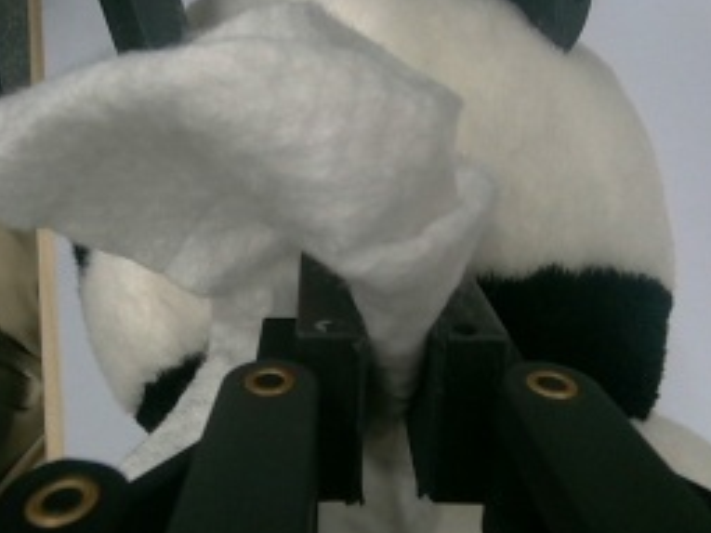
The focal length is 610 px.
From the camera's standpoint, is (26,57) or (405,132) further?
(26,57)

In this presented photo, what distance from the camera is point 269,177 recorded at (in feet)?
0.22

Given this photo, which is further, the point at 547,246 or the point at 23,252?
the point at 23,252

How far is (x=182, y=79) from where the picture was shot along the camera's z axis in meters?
0.06

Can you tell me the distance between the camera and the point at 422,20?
0.12 meters

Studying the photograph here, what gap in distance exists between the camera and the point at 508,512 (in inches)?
2.74

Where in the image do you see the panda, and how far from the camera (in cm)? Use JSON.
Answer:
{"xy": [572, 140], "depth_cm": 12.3}

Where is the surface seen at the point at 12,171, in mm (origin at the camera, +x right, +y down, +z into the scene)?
(-41, -11, 68)

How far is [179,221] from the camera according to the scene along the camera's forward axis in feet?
0.27

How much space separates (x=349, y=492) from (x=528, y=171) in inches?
2.81

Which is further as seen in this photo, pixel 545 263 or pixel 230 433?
pixel 545 263

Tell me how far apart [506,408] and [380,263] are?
0.02 metres

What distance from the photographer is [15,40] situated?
1073 mm

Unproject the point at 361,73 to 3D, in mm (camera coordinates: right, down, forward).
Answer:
(1, -21, 65)

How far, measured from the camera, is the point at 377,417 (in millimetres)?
89

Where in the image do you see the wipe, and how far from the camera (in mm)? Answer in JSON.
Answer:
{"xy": [238, 140], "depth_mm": 65}

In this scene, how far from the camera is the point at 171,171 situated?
0.07 meters

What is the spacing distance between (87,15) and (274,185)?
0.850 ft

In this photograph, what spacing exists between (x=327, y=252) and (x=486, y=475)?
34mm
